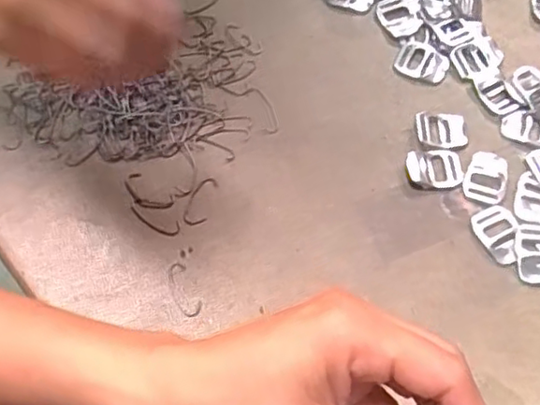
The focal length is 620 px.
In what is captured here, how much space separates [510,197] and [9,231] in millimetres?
333

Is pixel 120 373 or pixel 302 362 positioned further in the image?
pixel 120 373

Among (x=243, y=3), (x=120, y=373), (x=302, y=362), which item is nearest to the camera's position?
(x=302, y=362)

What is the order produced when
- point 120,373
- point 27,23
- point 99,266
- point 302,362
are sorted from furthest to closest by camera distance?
point 99,266, point 27,23, point 120,373, point 302,362

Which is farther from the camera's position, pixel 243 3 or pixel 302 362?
pixel 243 3

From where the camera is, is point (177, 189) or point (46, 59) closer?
point (46, 59)

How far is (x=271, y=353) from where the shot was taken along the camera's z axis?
0.700ft

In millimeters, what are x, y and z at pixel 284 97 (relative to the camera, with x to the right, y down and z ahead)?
(11, -77, 452)

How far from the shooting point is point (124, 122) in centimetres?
43.8

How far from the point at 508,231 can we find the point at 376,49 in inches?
6.94

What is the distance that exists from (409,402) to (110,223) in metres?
0.237

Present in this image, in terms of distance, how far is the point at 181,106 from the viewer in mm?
444

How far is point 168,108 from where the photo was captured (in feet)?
1.455

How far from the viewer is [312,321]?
21.5 centimetres

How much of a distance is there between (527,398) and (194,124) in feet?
0.911

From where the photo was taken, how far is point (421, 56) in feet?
1.537

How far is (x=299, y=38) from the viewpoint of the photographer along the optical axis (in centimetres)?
48.0

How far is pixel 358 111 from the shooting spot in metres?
0.449

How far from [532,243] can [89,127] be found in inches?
12.27

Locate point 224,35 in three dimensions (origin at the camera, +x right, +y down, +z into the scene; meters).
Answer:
(-0.036, -0.131, 0.483)

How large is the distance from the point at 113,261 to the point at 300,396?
0.221 metres

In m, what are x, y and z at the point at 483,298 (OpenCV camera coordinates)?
(0.134, 0.060, 0.384)

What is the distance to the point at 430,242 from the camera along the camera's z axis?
0.403 meters
